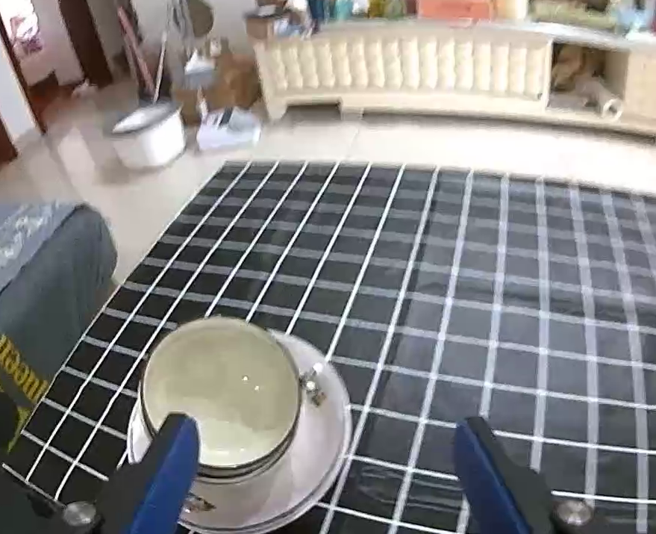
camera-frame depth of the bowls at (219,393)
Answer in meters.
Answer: around 0.272 m
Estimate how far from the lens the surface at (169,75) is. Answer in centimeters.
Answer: around 207.5 cm
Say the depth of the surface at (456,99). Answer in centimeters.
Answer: around 161.3 cm
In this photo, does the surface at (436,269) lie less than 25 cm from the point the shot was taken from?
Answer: no
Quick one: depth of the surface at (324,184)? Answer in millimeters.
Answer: around 646 mm
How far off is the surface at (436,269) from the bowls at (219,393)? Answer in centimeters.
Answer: around 29.4 cm
